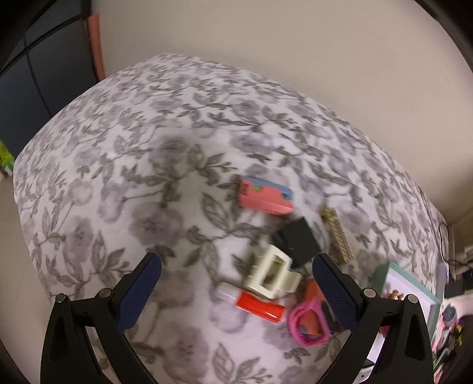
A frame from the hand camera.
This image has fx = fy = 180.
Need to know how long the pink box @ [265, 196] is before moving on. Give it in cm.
roughly 7.3 centimetres
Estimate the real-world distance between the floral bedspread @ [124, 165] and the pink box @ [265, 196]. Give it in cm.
roughly 21.8 centimetres
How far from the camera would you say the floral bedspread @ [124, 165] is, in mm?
roughly 244 millimetres
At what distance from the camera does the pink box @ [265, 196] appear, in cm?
roughly 22.5 centimetres
